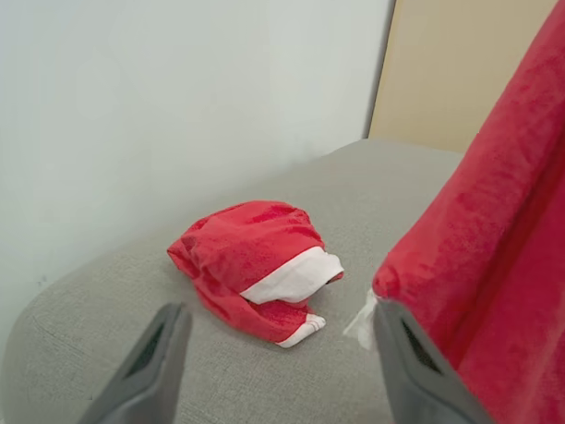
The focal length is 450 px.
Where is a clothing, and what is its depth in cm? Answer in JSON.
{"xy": [251, 256], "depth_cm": 40.0}
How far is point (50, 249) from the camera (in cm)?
62.3
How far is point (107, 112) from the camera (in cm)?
62.6
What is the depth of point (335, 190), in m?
0.725
